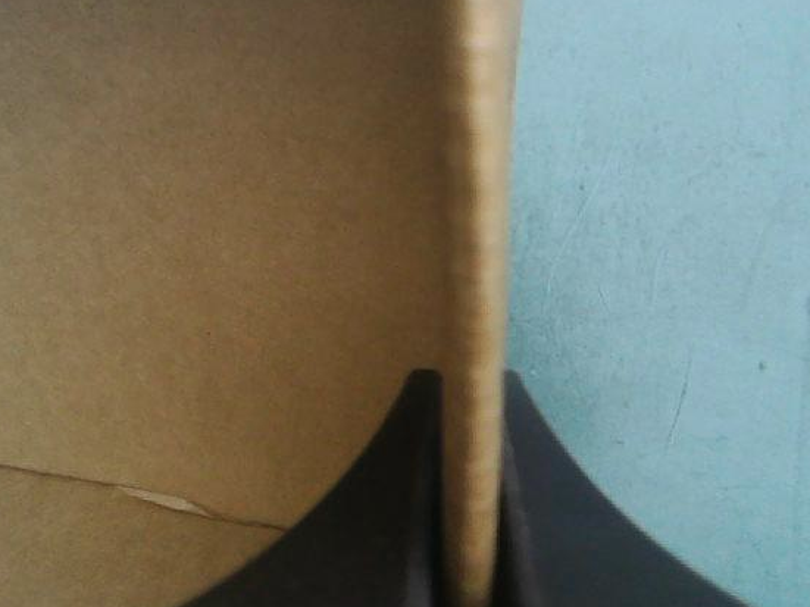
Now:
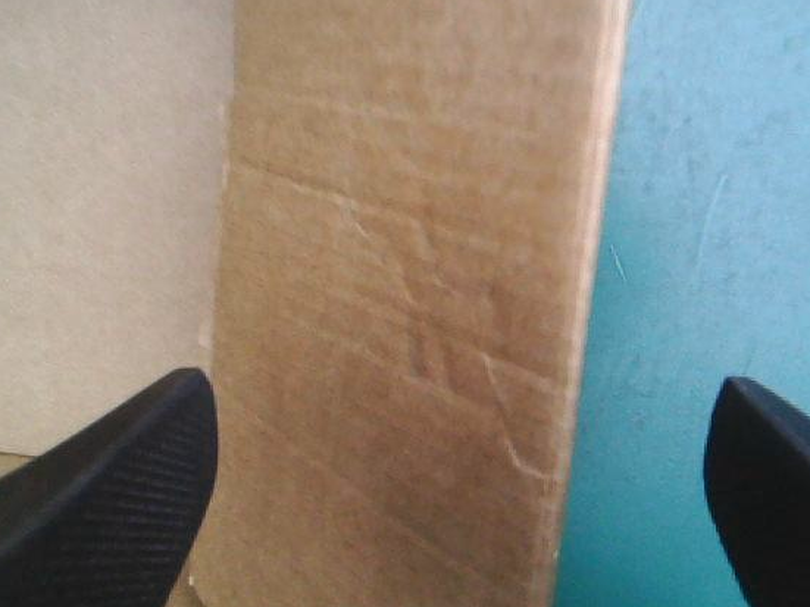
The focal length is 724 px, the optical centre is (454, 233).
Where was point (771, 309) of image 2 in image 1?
[700, 329]
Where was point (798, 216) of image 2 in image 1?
[710, 272]
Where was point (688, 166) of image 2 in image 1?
[643, 243]
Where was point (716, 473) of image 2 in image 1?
on the gripper
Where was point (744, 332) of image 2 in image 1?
[686, 344]
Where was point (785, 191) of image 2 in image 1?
[700, 257]
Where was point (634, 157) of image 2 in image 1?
[612, 237]
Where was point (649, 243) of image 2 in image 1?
[624, 288]
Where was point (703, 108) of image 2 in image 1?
[649, 210]
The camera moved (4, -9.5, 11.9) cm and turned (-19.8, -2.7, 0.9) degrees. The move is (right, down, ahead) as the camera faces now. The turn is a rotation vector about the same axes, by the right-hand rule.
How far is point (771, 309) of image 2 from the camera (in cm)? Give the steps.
Same point in image 1: (700, 329)
Lens distortion: small
Corrected for the turn = (700, 329) rotated by (19.8, 2.7, -0.9) degrees = (743, 71)
Parallax in y = 71 - 309 = -238 px
Pixels from centre = 71 - 233 = -162 px
Depth = (focal length · move down - pixels from centre · move ahead) / parallax = (724 · (-9.5) - (-162) · 11.9) / (-238) = (-6878 - (-1927.8)) / (-238) = -4950.2 / (-238) = 20.8 cm
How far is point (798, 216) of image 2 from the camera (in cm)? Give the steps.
Same point in image 1: (710, 272)
Lens distortion: small
Corrected for the turn = (710, 272) rotated by (19.8, 2.7, -0.9) degrees = (760, 9)
Parallax in y = 9 - 216 = -207 px
Pixels from centre = 9 - 233 = -224 px
Depth = (focal length · move down - pixels from centre · move ahead) / parallax = (724 · (-9.5) - (-224) · 11.9) / (-207) = (-6878 - (-2665.6)) / (-207) = -4212.4 / (-207) = 20.3 cm
